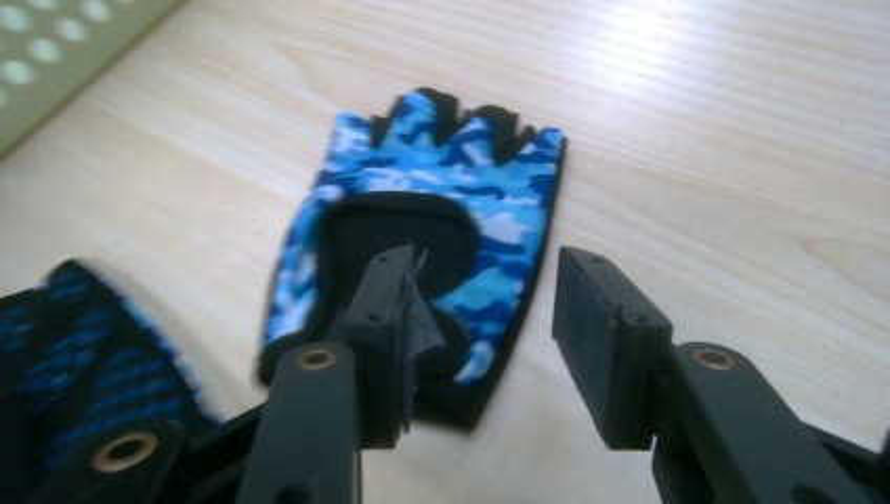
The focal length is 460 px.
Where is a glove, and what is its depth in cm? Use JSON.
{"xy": [437, 183], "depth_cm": 16.1}
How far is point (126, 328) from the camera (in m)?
0.151
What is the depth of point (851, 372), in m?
0.132
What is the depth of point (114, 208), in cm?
18.6
